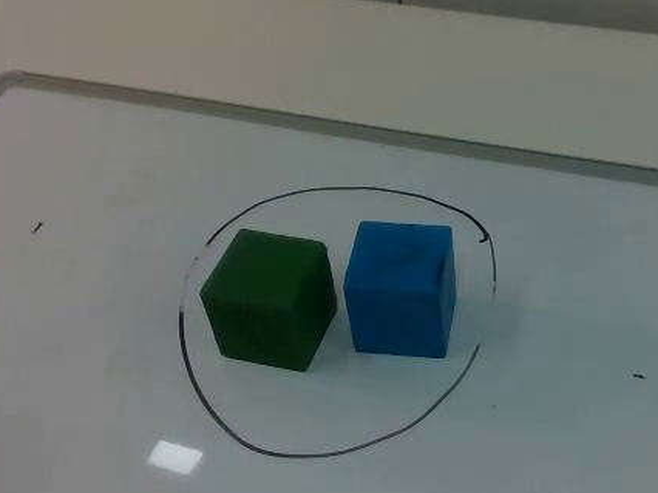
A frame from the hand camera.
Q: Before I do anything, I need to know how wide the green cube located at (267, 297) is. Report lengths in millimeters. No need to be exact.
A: 71 mm
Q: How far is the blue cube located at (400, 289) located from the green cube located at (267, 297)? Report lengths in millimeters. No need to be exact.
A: 65 mm
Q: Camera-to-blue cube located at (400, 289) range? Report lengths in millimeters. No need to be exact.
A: 453 mm
